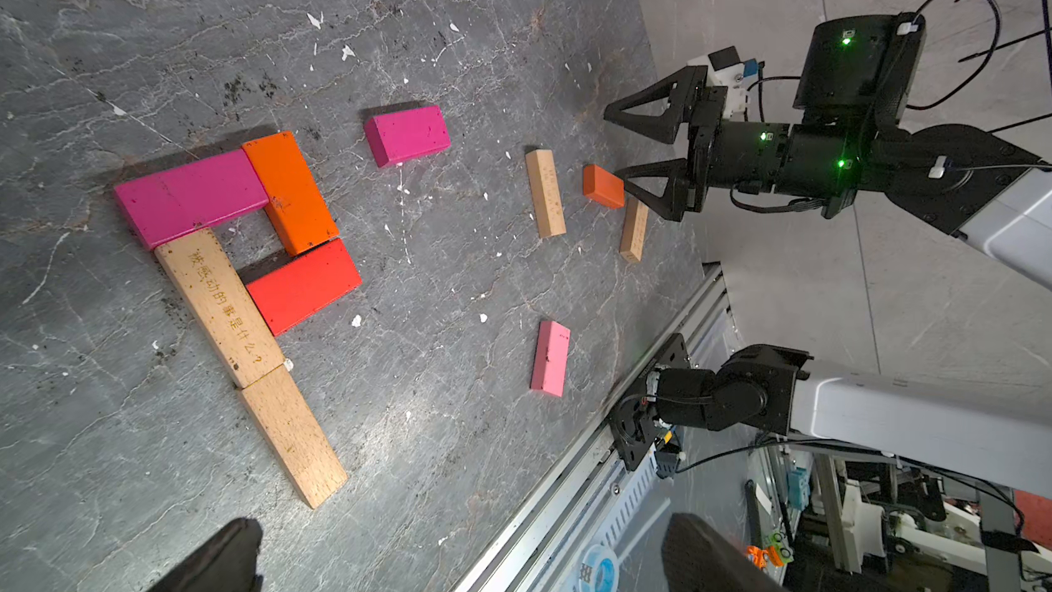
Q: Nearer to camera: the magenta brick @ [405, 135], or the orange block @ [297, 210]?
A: the orange block
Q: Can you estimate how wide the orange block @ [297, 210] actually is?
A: 1.1 inches
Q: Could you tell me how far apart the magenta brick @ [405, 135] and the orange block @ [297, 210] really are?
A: 3.7 inches
